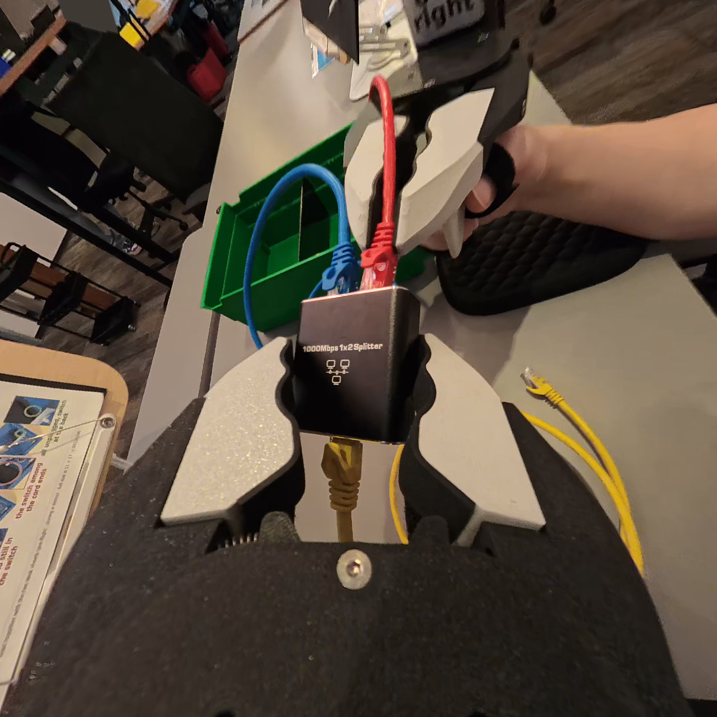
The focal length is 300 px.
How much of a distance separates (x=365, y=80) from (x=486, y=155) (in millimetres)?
792

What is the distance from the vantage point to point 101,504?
62 mm

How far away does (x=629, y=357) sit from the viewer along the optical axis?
0.828 feet

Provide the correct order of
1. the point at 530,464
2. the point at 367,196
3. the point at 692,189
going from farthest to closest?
the point at 692,189, the point at 367,196, the point at 530,464

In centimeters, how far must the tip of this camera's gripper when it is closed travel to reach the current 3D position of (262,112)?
110.4

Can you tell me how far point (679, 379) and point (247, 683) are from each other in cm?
32.7

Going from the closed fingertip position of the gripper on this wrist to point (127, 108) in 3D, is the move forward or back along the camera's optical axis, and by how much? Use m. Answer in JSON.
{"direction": "forward", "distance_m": 0.916}

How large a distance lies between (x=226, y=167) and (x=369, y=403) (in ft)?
3.44

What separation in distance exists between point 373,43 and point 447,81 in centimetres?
70.6

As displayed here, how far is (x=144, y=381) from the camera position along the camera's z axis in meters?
1.93

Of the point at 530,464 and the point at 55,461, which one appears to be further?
the point at 55,461

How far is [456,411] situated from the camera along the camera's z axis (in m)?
0.09

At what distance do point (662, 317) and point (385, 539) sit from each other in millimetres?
309

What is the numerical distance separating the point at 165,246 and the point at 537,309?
307.5cm

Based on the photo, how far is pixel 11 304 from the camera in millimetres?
2977

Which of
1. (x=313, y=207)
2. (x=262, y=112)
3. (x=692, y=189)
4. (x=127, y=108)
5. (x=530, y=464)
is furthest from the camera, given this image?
(x=127, y=108)

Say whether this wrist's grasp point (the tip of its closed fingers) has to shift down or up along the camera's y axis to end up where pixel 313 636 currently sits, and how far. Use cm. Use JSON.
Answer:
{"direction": "down", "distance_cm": 4.8}

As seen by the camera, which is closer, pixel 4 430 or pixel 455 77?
pixel 455 77

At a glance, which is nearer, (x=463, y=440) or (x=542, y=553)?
(x=542, y=553)

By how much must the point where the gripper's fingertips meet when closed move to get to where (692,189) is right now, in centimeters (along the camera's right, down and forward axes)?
(25.8, -12.2, 8.8)

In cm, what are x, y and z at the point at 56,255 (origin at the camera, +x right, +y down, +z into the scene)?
(-414.2, -141.0, 412.1)

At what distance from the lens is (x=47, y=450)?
0.29m

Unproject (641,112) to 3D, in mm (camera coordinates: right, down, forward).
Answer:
(1029, -893, 1092)

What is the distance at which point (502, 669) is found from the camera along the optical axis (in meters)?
0.04

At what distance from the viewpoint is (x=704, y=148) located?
223mm

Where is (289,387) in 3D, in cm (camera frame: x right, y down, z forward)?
(-2.3, 1.0, 10.2)

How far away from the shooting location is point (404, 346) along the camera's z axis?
110mm
